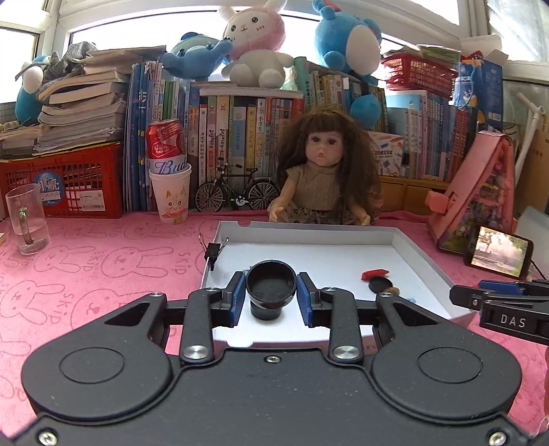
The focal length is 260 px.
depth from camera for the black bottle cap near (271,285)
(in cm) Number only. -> 16.1
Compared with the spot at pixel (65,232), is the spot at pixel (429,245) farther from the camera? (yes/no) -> Yes
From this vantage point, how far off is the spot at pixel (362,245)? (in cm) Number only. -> 41.1
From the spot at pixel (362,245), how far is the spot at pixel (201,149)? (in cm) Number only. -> 35.1
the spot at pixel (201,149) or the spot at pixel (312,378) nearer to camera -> spot at pixel (312,378)
